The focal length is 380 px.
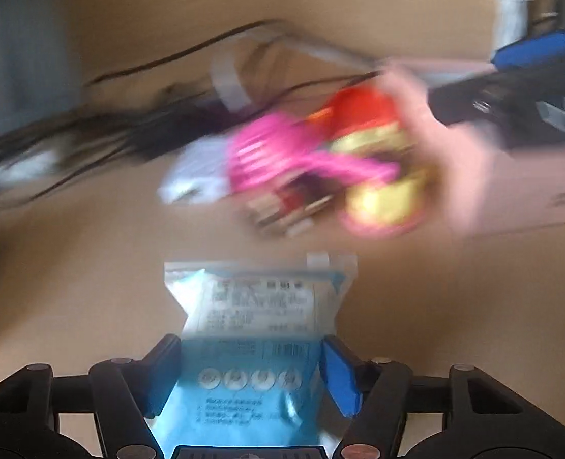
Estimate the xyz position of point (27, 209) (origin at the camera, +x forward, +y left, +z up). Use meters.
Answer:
(0.337, 0.268, 0.026)

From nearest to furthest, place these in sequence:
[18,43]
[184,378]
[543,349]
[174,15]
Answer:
[184,378], [543,349], [18,43], [174,15]

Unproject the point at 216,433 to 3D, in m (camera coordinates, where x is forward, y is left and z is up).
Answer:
(0.113, 0.021, -0.069)

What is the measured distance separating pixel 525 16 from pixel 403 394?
18.92 inches

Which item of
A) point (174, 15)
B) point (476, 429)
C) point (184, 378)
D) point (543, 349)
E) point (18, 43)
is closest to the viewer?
point (476, 429)

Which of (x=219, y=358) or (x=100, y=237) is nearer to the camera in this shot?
(x=219, y=358)

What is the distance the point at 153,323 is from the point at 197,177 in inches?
5.27

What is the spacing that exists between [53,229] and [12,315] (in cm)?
10.1

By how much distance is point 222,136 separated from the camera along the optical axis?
35.8 cm

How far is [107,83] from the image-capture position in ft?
1.244

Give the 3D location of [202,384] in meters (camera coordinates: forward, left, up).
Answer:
(0.122, 0.027, -0.054)

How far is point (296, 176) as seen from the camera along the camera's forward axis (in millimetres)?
282

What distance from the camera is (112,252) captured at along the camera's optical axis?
0.895 ft

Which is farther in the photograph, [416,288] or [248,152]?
[248,152]

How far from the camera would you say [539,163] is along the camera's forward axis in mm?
218

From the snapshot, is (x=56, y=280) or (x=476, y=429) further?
(x=56, y=280)

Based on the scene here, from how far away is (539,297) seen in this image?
208mm

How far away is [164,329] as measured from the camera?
21.5cm

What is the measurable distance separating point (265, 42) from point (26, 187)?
0.315 m

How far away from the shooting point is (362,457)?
0.194ft

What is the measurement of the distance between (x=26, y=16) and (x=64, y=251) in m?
0.201

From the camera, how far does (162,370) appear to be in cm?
10.8

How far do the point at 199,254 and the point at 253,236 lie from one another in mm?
41
